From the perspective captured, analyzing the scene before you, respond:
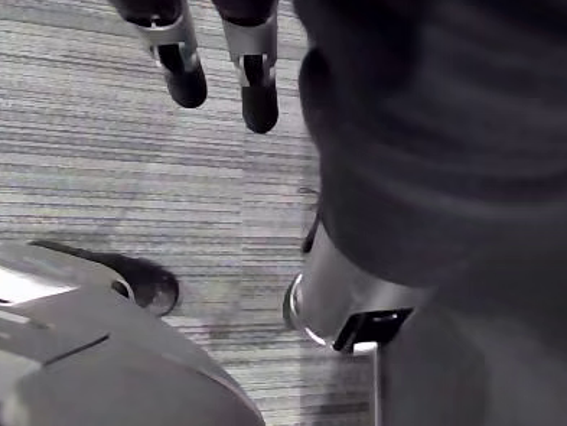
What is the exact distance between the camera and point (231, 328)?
607 mm

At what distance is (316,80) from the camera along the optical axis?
0.274 feet

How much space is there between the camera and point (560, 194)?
7.7cm

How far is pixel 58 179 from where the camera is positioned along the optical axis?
22.34 inches

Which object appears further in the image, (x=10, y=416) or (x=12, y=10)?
(x=12, y=10)

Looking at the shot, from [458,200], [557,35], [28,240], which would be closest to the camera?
[557,35]

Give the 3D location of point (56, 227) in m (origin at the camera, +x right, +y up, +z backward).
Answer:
(-0.280, -0.016, -0.565)

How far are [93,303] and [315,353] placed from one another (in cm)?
47.9

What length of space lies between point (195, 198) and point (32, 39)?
0.944ft

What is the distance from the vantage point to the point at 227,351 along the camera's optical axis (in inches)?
23.82

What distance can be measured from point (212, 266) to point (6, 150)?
0.953 feet

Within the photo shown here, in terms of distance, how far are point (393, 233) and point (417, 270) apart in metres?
0.016

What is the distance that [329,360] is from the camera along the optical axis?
25.11 inches

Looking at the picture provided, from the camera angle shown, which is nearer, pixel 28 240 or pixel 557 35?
pixel 557 35

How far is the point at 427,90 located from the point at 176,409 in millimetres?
102

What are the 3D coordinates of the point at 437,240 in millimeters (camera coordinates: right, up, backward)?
(33, -6, -91)

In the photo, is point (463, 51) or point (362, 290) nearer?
point (463, 51)

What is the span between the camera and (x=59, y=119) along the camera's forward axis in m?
0.570

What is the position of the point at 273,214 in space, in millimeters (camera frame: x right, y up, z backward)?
(-13, -1, -624)

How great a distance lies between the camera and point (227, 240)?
609mm

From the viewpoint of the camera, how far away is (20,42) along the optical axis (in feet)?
1.845

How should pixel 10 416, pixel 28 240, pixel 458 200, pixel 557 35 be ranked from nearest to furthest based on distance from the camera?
1. pixel 557 35
2. pixel 458 200
3. pixel 10 416
4. pixel 28 240

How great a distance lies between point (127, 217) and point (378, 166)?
550 mm
